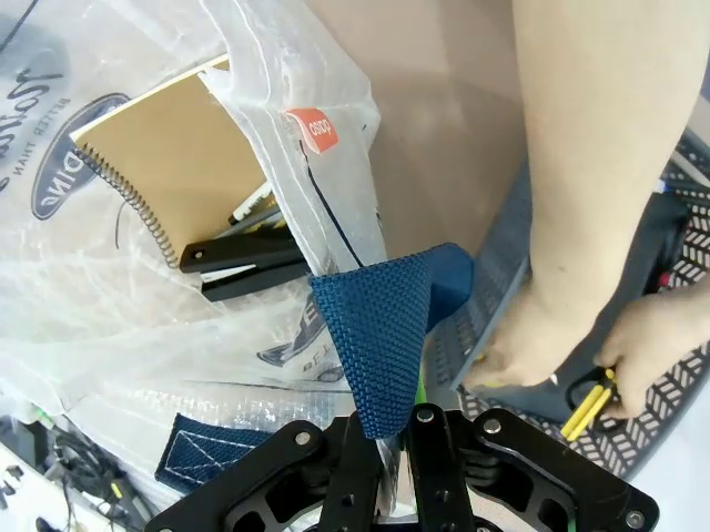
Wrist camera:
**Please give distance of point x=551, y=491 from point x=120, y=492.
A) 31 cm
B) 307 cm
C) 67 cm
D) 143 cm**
C)

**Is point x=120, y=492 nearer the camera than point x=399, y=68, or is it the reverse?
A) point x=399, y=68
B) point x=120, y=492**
A)

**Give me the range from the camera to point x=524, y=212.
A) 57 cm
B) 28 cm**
B)

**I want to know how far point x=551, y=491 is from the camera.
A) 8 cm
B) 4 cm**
A)

